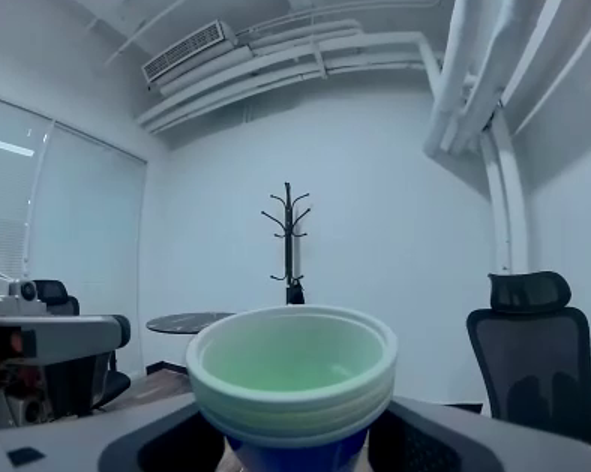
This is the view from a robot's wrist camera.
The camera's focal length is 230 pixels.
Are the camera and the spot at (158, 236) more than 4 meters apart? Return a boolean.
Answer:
False
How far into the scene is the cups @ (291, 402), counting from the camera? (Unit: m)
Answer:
0.04
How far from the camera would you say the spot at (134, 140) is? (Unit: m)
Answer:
2.25
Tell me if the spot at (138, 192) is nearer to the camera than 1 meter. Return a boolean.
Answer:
False
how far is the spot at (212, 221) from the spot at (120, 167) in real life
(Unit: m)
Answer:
1.25
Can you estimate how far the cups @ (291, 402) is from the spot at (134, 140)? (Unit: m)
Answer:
3.08
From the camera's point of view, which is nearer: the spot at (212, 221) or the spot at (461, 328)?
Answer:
spot at (461, 328)
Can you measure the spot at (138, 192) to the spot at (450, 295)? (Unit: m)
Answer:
3.16
